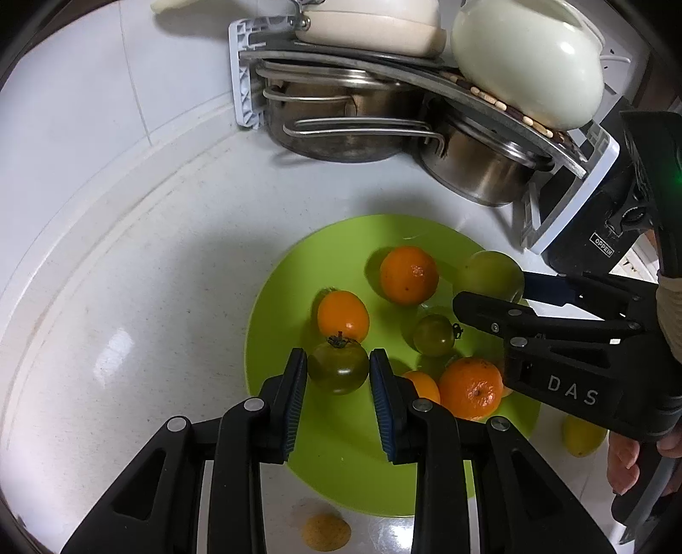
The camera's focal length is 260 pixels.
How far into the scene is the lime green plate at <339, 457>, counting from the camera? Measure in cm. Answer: Roughly 12.7 centimetres.
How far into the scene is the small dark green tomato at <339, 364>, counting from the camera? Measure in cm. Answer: Roughly 11.2 centimetres.
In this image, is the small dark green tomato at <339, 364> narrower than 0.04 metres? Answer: yes
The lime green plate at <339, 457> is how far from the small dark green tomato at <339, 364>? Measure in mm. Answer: The distance is about 64 millimetres.
